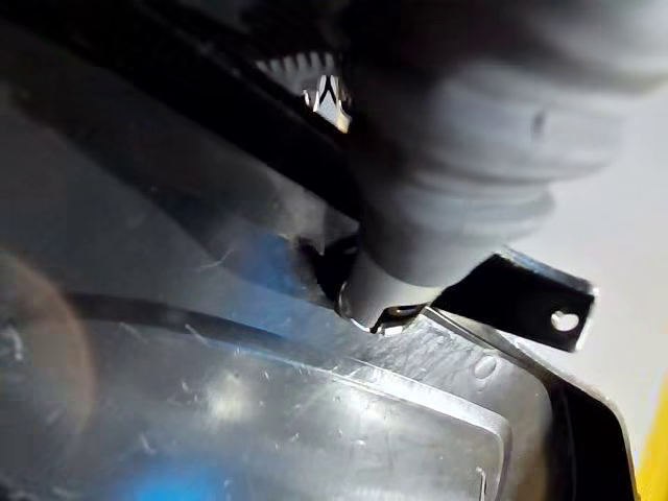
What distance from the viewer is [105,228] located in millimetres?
101

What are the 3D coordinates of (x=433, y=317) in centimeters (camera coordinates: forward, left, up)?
(14.2, -4.1, -2.6)

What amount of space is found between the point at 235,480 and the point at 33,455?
6.4 centimetres

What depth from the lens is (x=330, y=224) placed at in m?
0.118

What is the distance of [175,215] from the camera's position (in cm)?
10.5

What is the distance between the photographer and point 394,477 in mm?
147

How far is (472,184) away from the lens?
0.061 meters

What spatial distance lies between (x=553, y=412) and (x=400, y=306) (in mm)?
181

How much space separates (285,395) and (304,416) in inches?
0.52

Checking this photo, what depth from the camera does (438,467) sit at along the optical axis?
161mm

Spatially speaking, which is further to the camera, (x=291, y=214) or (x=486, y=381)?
(x=486, y=381)

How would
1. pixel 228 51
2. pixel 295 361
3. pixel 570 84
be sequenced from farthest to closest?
pixel 295 361, pixel 228 51, pixel 570 84

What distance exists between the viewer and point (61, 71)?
0.088m

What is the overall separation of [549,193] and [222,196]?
3.71 inches

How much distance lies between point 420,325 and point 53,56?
153 millimetres

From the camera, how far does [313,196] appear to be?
114 millimetres

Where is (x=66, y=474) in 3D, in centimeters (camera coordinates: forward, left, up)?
(9.9, 8.8, -6.8)

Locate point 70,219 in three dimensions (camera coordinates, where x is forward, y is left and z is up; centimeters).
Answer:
(9.8, 8.4, 1.3)

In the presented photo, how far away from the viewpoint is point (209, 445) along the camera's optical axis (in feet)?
0.382

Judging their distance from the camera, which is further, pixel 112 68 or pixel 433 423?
pixel 433 423

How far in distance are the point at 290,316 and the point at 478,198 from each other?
85 mm

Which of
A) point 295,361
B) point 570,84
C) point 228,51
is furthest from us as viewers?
point 295,361
